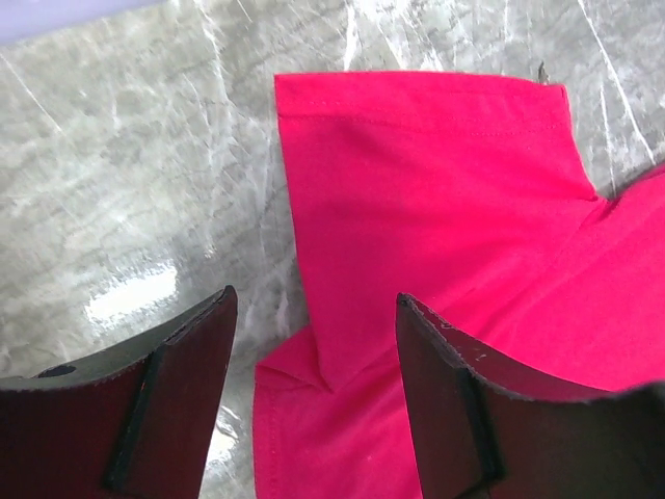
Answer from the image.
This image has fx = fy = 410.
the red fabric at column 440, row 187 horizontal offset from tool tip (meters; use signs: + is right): +0.061
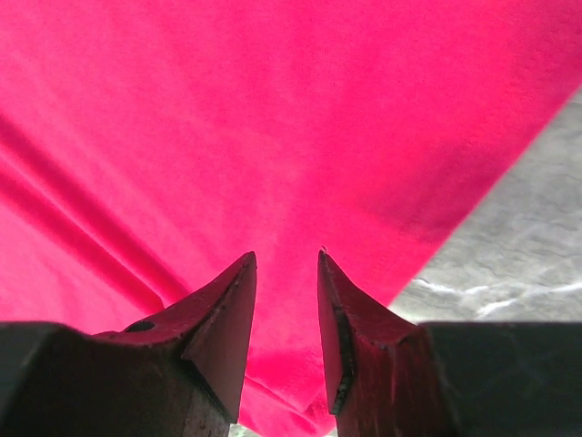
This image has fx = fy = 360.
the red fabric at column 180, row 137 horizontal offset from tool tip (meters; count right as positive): -0.055
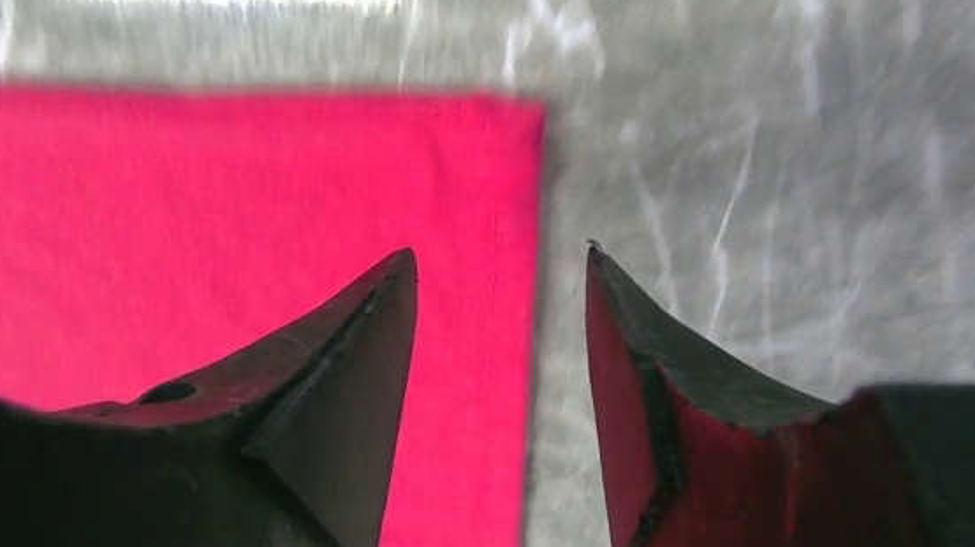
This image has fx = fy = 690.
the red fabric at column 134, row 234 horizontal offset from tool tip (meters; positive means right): -0.113
